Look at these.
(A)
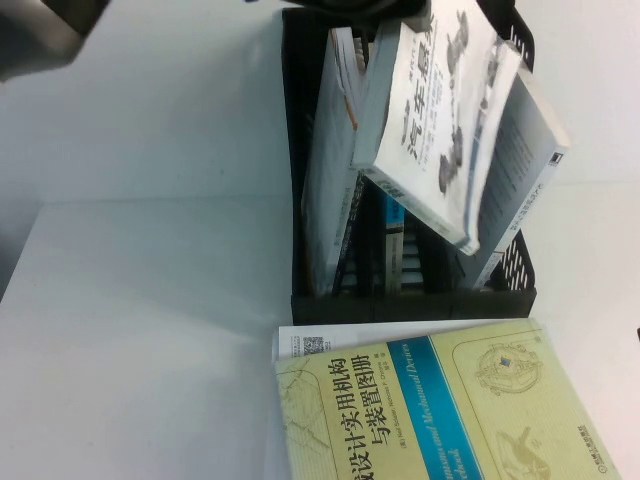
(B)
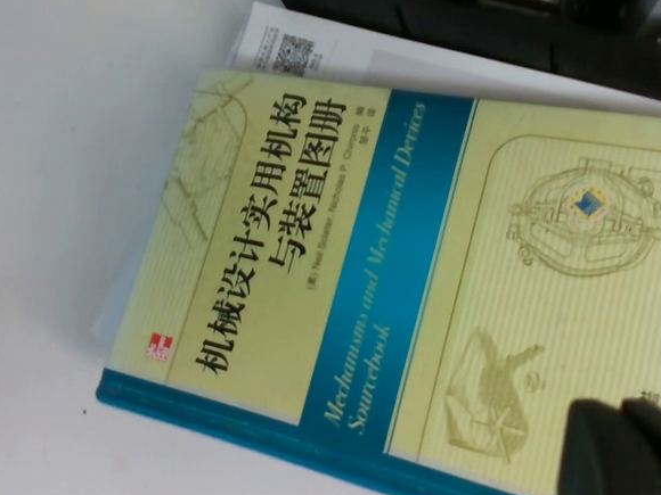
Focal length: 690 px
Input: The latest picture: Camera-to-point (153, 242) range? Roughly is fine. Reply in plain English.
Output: Estimated at 37 centimeters.
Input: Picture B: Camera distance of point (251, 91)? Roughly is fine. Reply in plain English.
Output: Point (251, 91) sits about 38 centimeters away.
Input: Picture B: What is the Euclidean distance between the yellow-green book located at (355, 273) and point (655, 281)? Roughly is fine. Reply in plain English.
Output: Around 13 centimeters.
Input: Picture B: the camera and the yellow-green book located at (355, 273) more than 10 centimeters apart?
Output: yes
